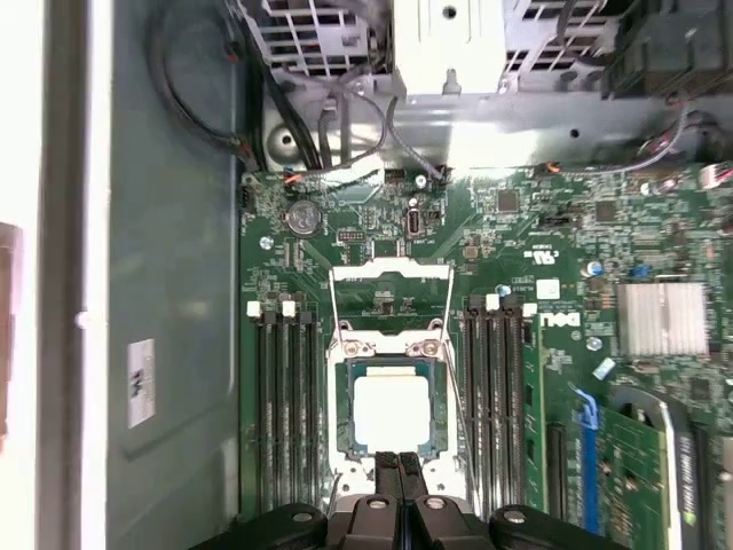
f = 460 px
nearest to cam (the green board at pixel <573, 229>|the spot at pixel <91, 225>) = The spot at pixel <91, 225>.
nearest to cam (the spot at pixel <613, 39>|the spot at pixel <61, 461>) = The spot at pixel <61, 461>.
range to the cpu cover at pixel <389, 264> = 270 mm.
the spot at pixel <523, 463> distance from viewpoint = 262 mm.
the spot at pixel <214, 446> distance from viewpoint = 240 mm.
the spot at pixel <507, 267> z-depth = 271 mm.
sensor-to-spot at pixel <506, 502> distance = 261 mm.
